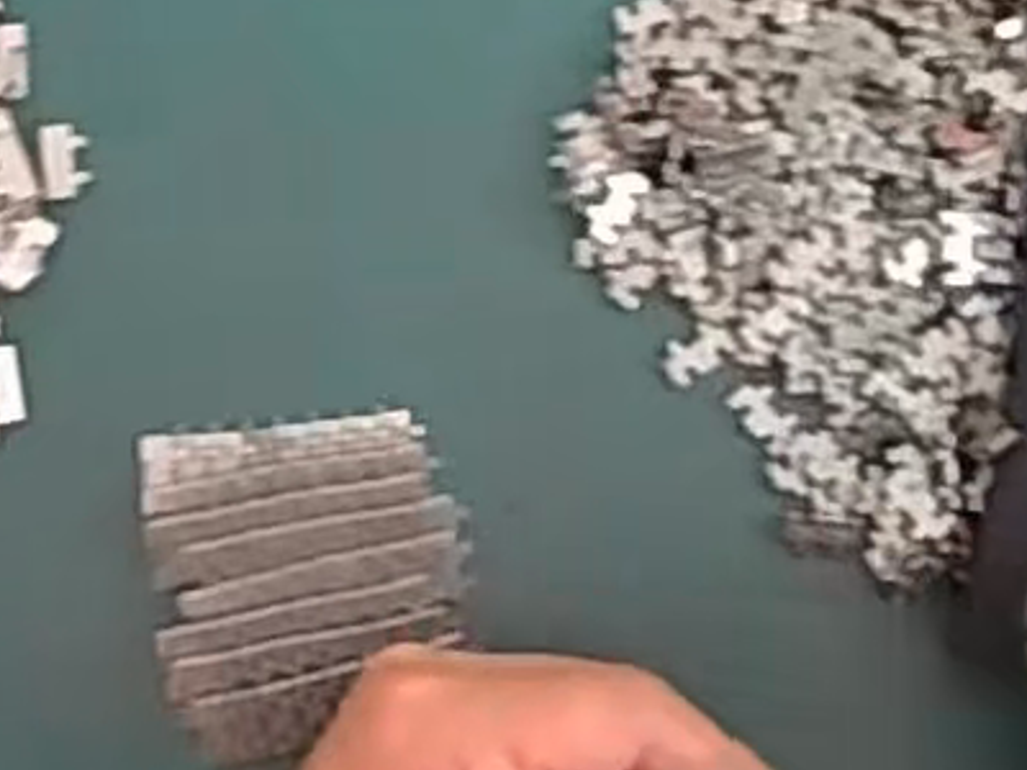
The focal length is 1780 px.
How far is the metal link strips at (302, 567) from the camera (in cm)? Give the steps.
Edges: (295, 422), (293, 759)
True span ≈ 7.7 cm
Apparent span = √((295 − 293)² + (759 − 422)²) = 337 px
Depth = focal length × true span / apparent span = 1780 × 7.7 / 337 = 40.7 cm
